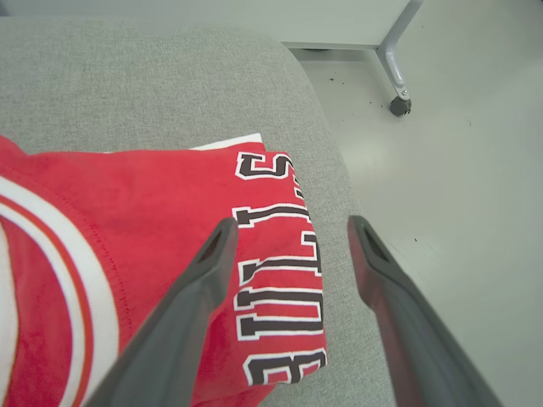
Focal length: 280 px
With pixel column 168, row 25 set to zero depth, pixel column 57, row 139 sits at -7.5 cm.
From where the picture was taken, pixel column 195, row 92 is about 25.1 cm away.
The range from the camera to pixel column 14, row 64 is 21.3 cm.
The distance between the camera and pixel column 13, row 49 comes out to 21.7 cm.
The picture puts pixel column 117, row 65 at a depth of 24.0 cm.
